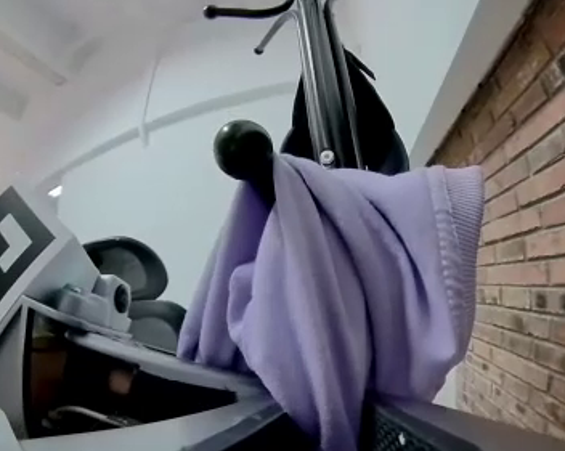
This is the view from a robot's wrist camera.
Input: Distance of pixel (475, 111) from the lens?
Output: Depth: 53.6 cm.
Input: How far from the camera would you say pixel (307, 339) is?
Output: Somewhere near 8.3 cm.
Input: Estimate the distance between the camera and the garment at (334, 300).
Output: Roughly 8.8 cm from the viewpoint.
Input: Please determine whether pixel (284, 358) is closer to the camera than the hook at (241, 148). Return a boolean.
Output: True
Input: is pixel (307, 305) more distant from the lens than pixel (203, 145)
Return a boolean.
Output: False
Input: depth from camera for pixel (170, 175)
Output: Pixel (170, 175) sits about 145.6 cm away.
